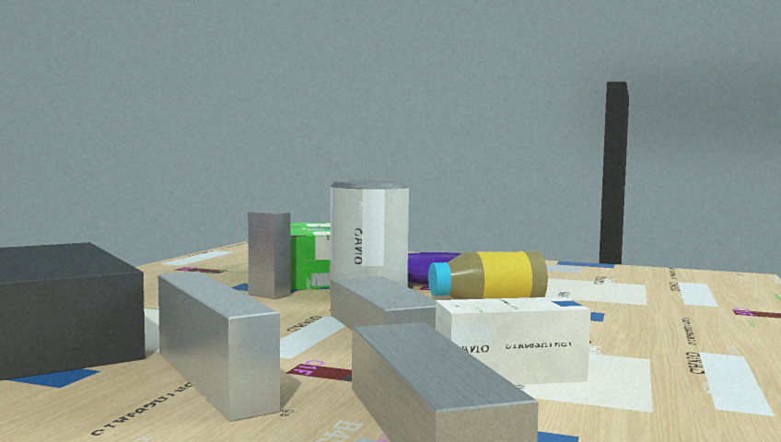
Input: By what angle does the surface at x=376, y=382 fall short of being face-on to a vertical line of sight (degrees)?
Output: roughly 90°
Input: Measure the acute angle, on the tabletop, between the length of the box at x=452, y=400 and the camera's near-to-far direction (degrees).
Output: roughly 17°
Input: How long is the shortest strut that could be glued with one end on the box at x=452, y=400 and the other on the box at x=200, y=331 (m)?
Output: roughly 0.046 m
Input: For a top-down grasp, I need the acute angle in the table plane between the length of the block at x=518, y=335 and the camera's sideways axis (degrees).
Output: roughly 11°
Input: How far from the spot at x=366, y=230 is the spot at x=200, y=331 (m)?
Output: roughly 0.260 m
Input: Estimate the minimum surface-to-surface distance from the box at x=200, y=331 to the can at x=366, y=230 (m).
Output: roughly 0.181 m
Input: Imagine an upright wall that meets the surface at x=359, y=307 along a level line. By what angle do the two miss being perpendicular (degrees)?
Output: roughly 90°
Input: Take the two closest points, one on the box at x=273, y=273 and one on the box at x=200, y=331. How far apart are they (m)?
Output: roughly 0.168 m
